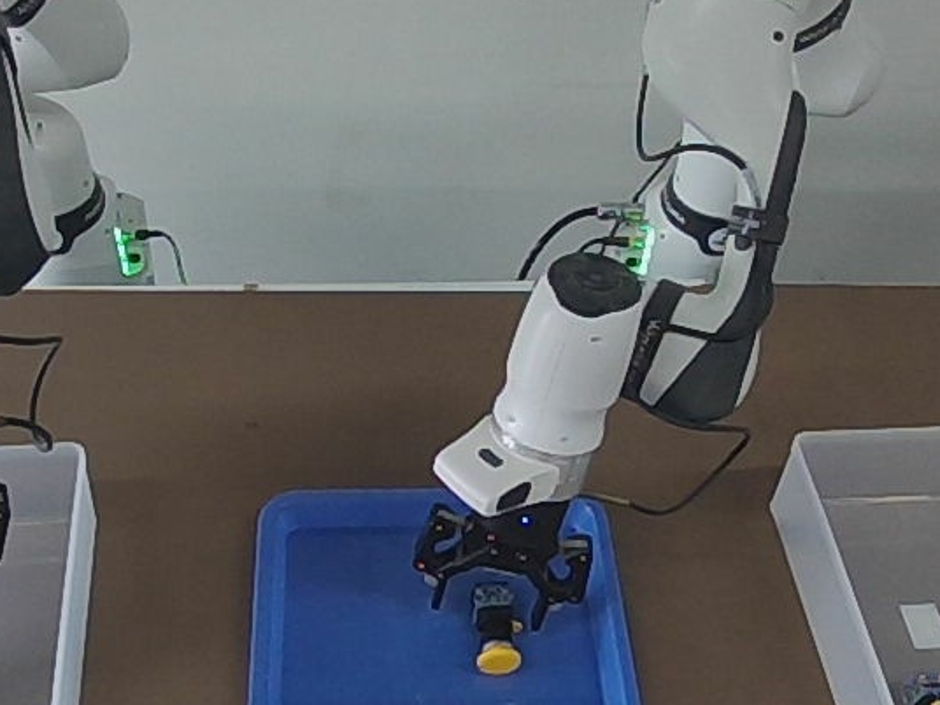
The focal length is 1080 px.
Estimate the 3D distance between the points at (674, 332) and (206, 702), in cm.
50.2
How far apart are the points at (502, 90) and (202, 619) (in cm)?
114.9
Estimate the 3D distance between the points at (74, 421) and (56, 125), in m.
0.352
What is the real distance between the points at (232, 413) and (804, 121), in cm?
61.6
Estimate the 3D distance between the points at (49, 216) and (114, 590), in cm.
43.2
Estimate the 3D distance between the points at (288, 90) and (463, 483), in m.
1.158
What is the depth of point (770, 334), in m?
1.210
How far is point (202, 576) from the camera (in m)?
1.018
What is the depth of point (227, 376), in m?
1.170
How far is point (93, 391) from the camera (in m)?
1.146
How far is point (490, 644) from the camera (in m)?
0.959
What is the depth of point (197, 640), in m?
0.976
